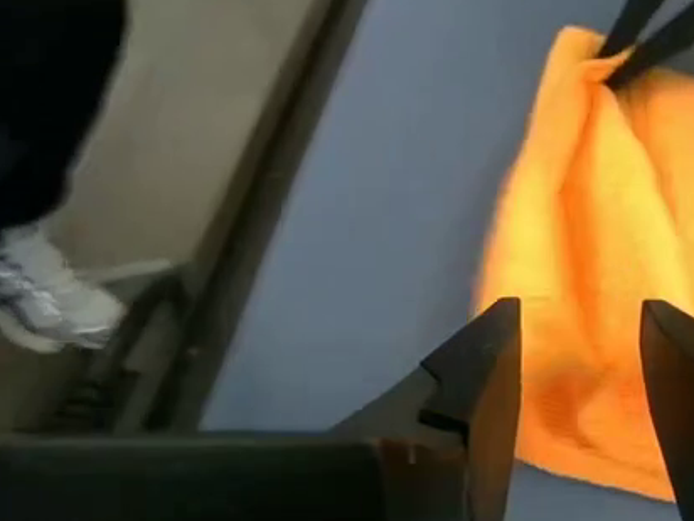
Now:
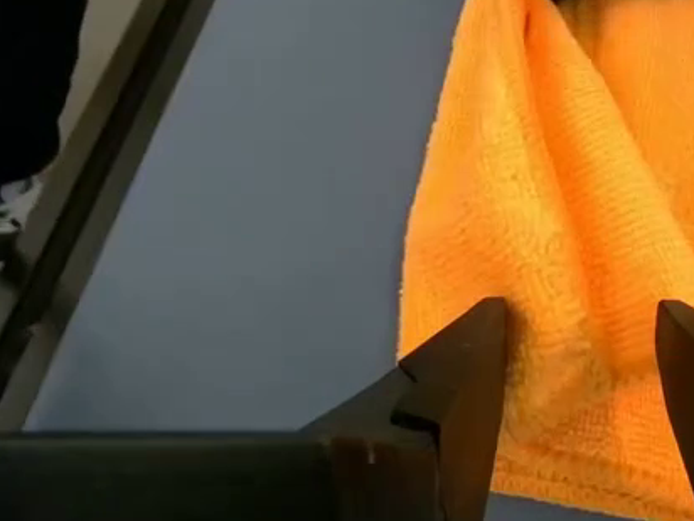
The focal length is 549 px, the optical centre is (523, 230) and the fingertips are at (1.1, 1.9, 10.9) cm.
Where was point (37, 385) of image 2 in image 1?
[206, 396]
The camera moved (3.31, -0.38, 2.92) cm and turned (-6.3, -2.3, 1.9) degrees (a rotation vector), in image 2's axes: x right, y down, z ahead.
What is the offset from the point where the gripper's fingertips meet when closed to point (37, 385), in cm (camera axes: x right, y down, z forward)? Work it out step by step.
Same point in image 1: (206, 396)
Lens distortion: small
With the camera's turn undone = (206, 396) rotated by (6.3, 2.3, -1.9) degrees = (247, 339)
Parallax in x = 247 - 37 = 210 px
Pixels from centre = 247 - 523 = -276 px
Depth = (focal length * move right - pixels from centre * move ahead) / parallax = (549 * 3.31 - (-276) * 2.92) / 210 = (1817.19 - (-805.92)) / 210 = 2623.11 / 210 = 12.5 cm
Right of the camera ≈ -11.2 cm
Down from the camera ≈ 3.6 cm
Offset = (right, down, depth) - fingertips = (-11.2, 3.6, 12.5) - (1.1, 1.9, 10.9) = (-12.3, 1.7, 1.6) cm
Between the fingers? no
